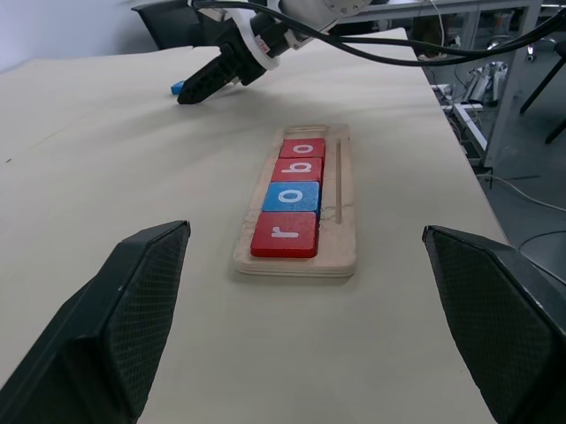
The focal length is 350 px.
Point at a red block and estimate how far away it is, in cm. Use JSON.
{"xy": [286, 234], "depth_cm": 17.6}
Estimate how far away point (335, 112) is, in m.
0.330
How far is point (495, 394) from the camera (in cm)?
6.8
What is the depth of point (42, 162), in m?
0.323
